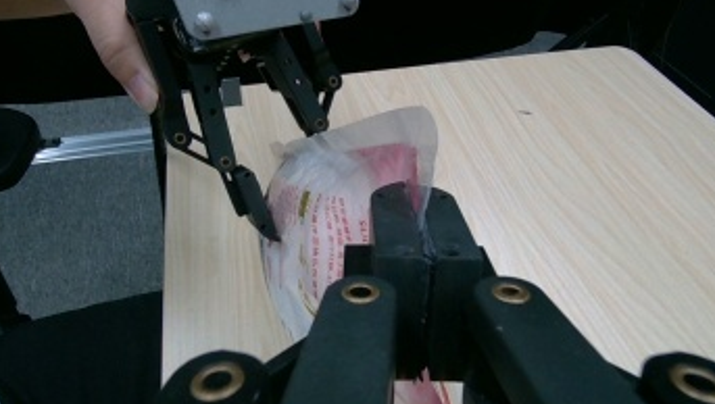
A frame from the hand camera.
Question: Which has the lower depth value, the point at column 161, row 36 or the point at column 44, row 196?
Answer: point at column 161, row 36

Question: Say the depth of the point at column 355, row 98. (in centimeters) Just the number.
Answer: 50

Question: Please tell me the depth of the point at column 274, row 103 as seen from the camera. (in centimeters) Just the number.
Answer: 49

